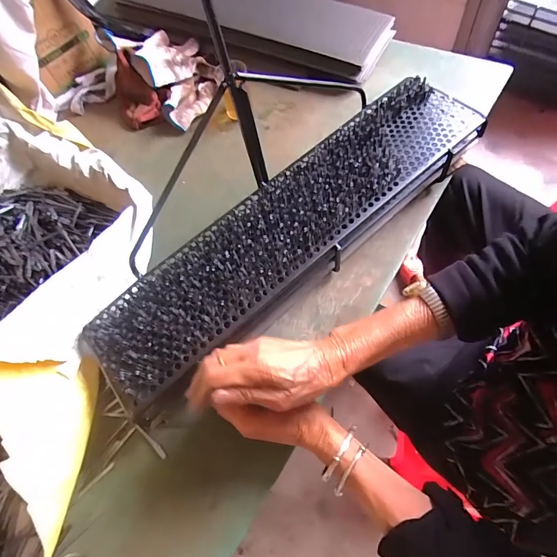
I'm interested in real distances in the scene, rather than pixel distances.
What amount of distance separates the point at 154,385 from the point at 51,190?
16.53 inches

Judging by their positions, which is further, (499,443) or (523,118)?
(523,118)

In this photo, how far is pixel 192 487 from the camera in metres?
0.425

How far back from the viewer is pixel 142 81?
70.1 centimetres

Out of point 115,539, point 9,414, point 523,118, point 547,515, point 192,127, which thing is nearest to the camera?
point 547,515

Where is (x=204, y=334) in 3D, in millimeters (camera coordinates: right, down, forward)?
(-85, 64, 419)

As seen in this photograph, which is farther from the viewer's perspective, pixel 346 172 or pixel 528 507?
pixel 346 172

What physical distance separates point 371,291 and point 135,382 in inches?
12.55

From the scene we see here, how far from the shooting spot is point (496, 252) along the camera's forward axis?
347mm

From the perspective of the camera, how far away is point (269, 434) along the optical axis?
0.372m

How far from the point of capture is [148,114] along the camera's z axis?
70.9 centimetres

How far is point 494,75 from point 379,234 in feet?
1.386

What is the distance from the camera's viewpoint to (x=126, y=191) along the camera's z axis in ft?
1.818

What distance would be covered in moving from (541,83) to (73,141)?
1506 mm

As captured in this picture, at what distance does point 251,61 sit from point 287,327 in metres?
0.571

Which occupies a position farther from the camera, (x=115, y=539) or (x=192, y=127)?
(x=192, y=127)

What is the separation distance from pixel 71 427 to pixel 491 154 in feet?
4.971

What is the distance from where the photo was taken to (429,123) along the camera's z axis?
1.690 ft

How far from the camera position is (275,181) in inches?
19.80

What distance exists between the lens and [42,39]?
678 mm

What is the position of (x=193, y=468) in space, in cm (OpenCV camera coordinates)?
(-9.9, 22.3, 43.1)

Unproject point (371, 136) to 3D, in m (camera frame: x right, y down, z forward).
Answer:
(0.130, -0.198, 0.496)

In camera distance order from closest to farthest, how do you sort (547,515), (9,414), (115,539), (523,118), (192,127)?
(547,515) < (9,414) < (115,539) < (192,127) < (523,118)
